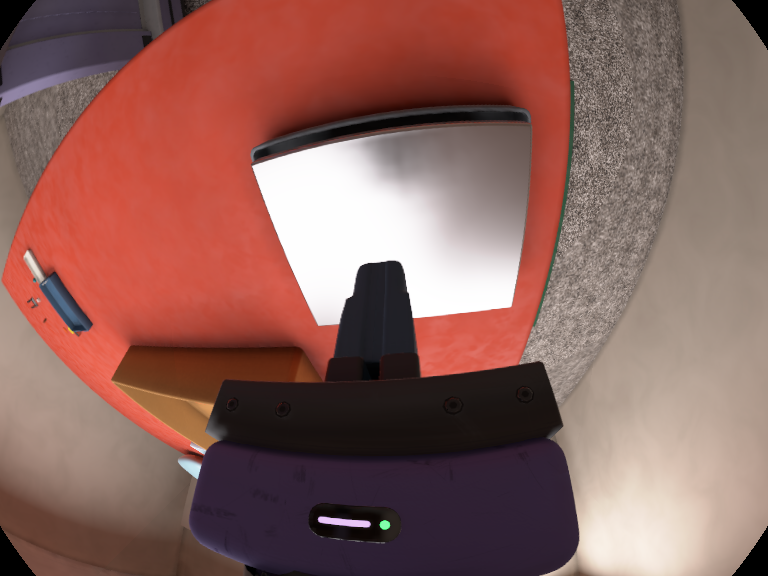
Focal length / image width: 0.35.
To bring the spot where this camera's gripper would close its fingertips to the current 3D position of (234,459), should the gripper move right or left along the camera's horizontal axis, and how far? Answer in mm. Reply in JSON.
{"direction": "left", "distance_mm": 39}

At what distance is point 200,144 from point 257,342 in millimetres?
323

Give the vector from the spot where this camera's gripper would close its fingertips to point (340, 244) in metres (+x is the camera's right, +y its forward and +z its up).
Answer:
(-0.039, 0.099, 0.040)

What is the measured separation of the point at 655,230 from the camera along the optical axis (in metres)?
0.95

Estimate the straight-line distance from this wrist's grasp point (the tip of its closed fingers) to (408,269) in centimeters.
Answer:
11.8

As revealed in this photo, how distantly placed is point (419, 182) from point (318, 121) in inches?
4.45

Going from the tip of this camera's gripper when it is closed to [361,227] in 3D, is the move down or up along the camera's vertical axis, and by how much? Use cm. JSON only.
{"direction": "up", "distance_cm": 5.2}

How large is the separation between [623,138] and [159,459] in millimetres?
4691

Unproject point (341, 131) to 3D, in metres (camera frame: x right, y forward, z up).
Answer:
(-0.038, 0.213, 0.139)

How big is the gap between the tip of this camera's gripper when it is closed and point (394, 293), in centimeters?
3.1

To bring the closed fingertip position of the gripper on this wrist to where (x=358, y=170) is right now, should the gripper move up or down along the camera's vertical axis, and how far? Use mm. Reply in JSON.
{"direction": "up", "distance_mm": 89}

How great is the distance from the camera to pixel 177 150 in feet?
0.70

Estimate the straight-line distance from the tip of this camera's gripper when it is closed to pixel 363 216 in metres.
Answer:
0.10

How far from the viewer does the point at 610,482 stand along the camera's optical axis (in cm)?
119.6

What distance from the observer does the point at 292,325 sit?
389mm

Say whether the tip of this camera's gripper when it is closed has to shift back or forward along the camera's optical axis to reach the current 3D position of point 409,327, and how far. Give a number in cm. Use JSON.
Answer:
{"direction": "back", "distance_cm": 4.4}

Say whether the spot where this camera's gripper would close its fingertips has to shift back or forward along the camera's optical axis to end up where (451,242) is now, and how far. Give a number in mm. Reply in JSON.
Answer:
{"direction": "forward", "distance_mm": 95}

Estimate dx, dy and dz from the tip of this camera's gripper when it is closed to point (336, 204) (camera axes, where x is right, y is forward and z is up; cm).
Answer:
(-3.9, 7.5, 6.8)

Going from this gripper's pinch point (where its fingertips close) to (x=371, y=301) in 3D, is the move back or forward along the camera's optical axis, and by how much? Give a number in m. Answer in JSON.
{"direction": "back", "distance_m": 0.031}

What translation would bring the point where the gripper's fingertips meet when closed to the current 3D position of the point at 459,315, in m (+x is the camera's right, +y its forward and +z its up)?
(0.103, 0.234, -0.036)
